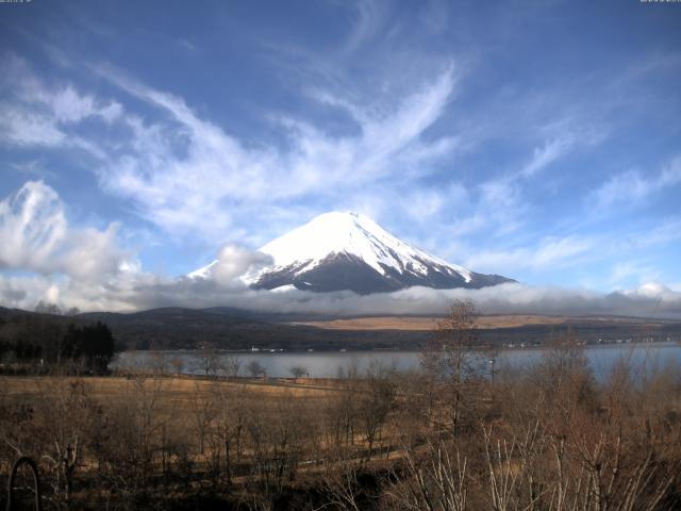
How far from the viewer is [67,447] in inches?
843

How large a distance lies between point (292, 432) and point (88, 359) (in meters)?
55.7

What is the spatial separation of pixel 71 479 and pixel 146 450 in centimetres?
324

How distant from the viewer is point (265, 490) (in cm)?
2634

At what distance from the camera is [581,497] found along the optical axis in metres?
7.17

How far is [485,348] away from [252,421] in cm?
1404

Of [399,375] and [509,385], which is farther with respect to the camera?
[399,375]

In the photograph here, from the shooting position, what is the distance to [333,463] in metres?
28.8

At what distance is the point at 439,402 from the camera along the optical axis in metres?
27.3

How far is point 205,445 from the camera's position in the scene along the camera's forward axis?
3678cm

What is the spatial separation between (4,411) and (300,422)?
15.8 m

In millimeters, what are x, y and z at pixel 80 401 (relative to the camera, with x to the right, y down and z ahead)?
(-11890, 6687, 23641)

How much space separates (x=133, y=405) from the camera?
1081 inches

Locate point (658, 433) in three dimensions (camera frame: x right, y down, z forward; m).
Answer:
(11.00, 6.18, 17.92)

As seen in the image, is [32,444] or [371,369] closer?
[32,444]

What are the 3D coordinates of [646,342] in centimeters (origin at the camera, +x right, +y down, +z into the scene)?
(571, 162, 966)

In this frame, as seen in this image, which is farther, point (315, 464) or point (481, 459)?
point (315, 464)

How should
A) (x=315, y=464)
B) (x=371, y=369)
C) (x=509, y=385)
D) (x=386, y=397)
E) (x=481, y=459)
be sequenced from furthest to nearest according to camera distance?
(x=371, y=369), (x=386, y=397), (x=315, y=464), (x=509, y=385), (x=481, y=459)

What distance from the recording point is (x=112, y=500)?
23.8m

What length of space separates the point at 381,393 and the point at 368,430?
5514mm

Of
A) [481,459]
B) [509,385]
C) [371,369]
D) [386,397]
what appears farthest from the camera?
[371,369]

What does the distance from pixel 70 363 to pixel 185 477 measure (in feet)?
56.5

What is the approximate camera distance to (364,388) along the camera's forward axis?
44.7m
